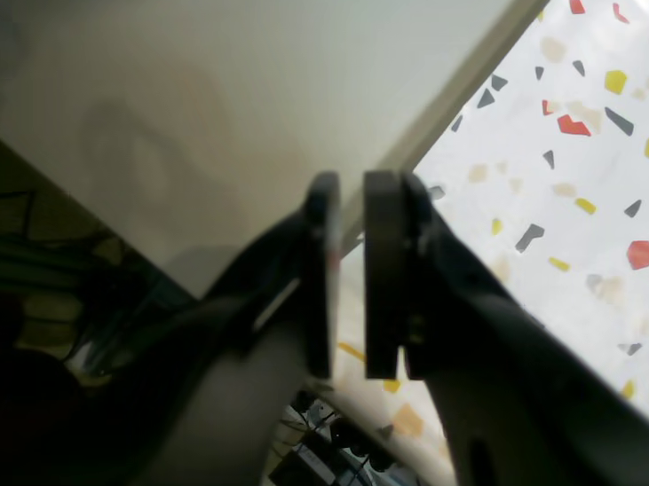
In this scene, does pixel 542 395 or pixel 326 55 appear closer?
pixel 542 395

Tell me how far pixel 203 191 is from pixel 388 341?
0.491ft

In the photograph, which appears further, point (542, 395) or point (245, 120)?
point (245, 120)

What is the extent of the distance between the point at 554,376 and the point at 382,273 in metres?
0.040

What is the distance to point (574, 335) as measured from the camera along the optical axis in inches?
7.82

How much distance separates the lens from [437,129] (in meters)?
0.217

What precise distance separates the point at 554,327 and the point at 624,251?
4.7 centimetres

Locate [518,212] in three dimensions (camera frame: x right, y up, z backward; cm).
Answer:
(8.7, 1.4, -20.8)

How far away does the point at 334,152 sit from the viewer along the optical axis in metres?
0.224

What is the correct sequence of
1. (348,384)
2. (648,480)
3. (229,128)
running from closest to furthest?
(648,480) < (348,384) < (229,128)

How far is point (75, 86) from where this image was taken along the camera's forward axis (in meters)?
0.242

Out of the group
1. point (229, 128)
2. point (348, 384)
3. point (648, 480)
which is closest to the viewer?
point (648, 480)

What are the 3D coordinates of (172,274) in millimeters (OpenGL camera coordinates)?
(-66, -14, -219)

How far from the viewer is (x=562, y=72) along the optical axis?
0.215 m

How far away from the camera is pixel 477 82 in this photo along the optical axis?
217mm

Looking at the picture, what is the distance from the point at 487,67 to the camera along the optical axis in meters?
0.219

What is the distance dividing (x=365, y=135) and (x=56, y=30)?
0.165 meters

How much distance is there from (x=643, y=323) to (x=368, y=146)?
14.3 cm

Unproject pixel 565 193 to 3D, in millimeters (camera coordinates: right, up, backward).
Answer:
(109, 22, -209)

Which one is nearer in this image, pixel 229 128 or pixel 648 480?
pixel 648 480

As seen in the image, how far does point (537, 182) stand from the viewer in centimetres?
21.0

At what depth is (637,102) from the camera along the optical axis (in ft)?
0.702

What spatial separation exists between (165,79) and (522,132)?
17.1 centimetres
